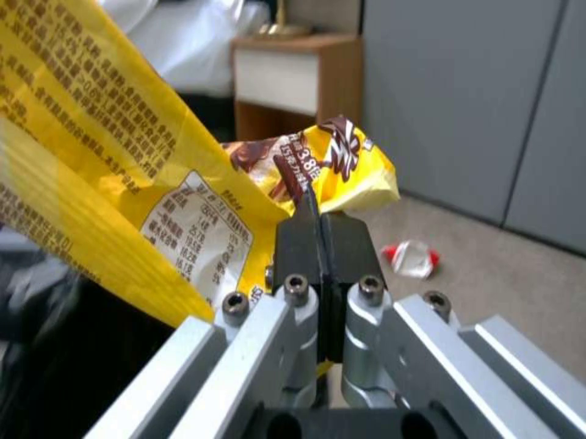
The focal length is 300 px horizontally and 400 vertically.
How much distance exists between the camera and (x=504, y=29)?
81.2 centimetres

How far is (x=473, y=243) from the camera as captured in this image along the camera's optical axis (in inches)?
35.35

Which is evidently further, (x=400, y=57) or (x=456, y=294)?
(x=400, y=57)

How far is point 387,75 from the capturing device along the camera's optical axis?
1.054 m

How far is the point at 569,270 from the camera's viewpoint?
79.6 cm

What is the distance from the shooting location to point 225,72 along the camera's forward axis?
3.416 ft

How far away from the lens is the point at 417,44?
96.1 cm

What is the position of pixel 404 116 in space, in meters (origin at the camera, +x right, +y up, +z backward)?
(0.397, 0.279, -1.063)

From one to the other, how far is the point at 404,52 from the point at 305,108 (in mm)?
373

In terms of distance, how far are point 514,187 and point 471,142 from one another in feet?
0.539

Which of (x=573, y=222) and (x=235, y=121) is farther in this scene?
(x=235, y=121)

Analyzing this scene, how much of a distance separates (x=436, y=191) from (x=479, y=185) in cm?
14.0

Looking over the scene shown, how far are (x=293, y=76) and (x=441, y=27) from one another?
469 mm

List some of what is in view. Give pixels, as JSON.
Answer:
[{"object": "wrapper", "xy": [122, 201]}]

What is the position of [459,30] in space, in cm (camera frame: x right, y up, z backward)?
(49.5, 42.4, -87.8)

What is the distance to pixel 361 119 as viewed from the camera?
3.750 ft

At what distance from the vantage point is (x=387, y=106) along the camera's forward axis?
1.089m

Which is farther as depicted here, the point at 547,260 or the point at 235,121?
the point at 235,121
